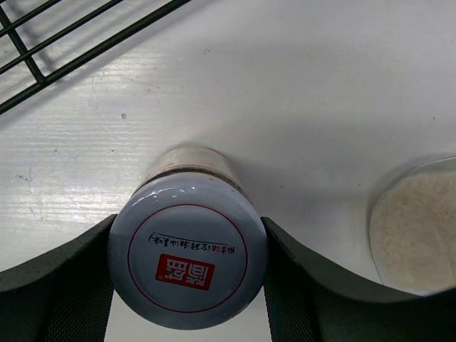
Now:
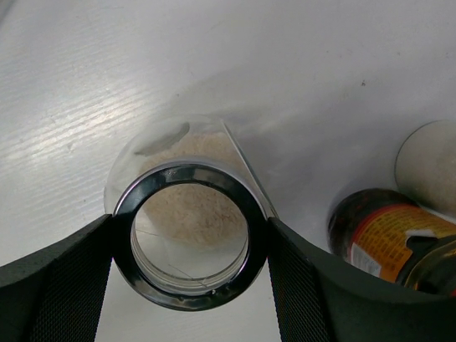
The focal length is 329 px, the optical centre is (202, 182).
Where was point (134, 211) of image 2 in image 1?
moved
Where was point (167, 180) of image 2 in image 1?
moved
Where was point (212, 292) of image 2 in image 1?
moved
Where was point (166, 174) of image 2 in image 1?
moved
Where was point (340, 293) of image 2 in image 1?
on the gripper
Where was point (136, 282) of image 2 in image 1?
moved
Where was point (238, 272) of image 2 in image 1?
moved
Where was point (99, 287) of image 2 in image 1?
on the gripper
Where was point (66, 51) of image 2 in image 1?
[353, 21]
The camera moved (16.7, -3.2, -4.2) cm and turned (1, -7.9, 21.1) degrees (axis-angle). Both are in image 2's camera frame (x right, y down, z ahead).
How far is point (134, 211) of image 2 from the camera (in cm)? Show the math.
Match in image 1: it moved, so can't triangulate
Depth by eye ≈ 13.4 cm
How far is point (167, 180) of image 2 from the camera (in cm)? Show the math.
Match in image 1: it moved, so can't triangulate
Depth by eye ≈ 13.1 cm
